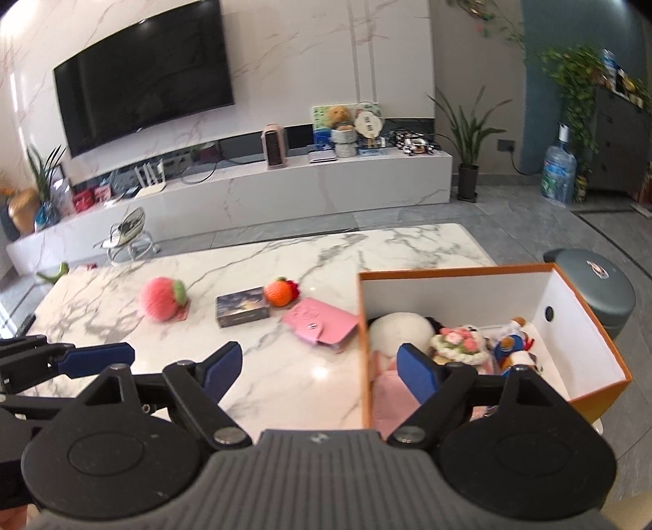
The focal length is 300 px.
How far is the orange plush fruit located at (279, 291) from where the picture was taken? (in metres)
It's 0.498 m away.
Depth to the pink strawberry plush located at (163, 303), please. (in metres)
Roughly 0.488 m from the viewpoint.
Looking from the camera, how much further away is the white TV console located at (285, 191) than the dark card box located at (243, 312)? (in metres)
Roughly 1.154 m farther from the camera.
For this image, determine the depth of the small doll located at (514, 343). (in metres)
It's about 0.315 m away.
Estimate how far from the lens the flower plush located at (461, 345) is. (in metres)
About 0.304 m.
